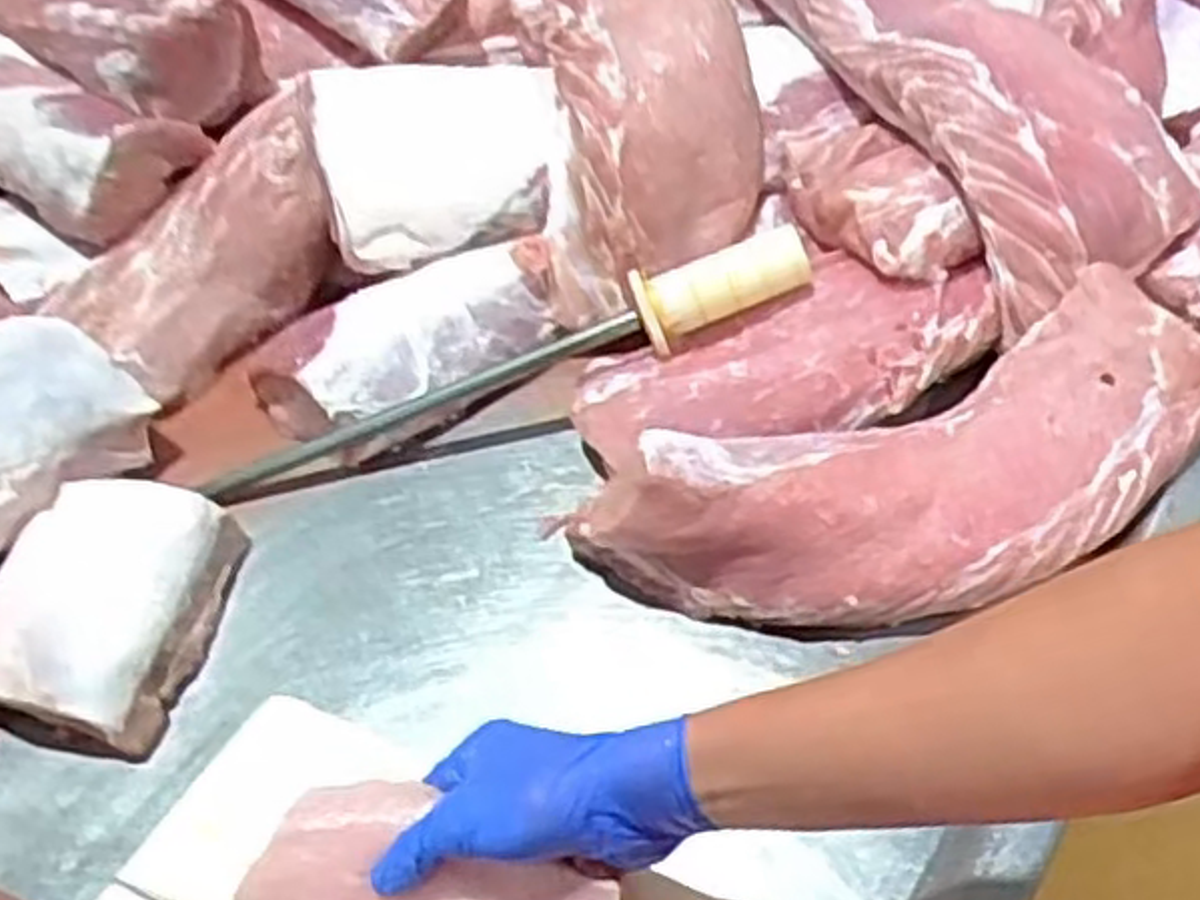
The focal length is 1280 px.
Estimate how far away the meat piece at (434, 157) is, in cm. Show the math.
Edge pixels: (313, 142), (561, 142)
Actual size: about 15.8 cm
Size in pixels = 561 - 313 = 248 px
Distance = focal length * actual size / size in pixels = 1280 * 15.8 / 248 = 81.5 cm
